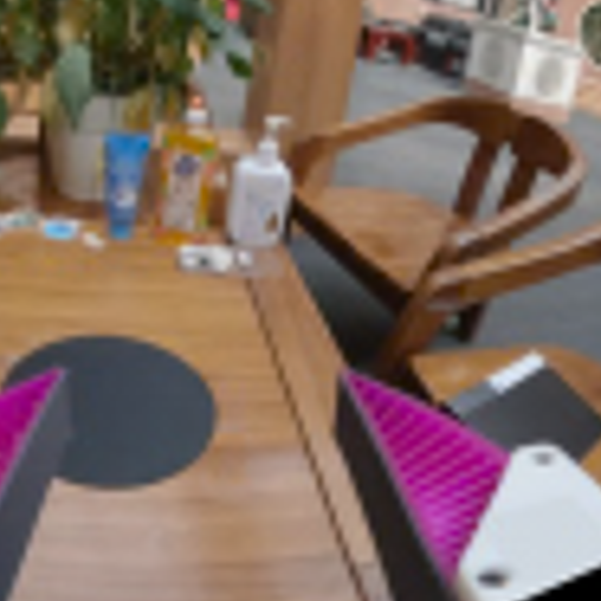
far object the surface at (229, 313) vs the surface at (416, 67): the surface at (416, 67)
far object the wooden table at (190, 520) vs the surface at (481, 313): the surface at (481, 313)
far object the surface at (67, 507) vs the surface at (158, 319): the surface at (158, 319)
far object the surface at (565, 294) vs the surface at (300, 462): the surface at (565, 294)
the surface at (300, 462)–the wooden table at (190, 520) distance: 12.6 centimetres
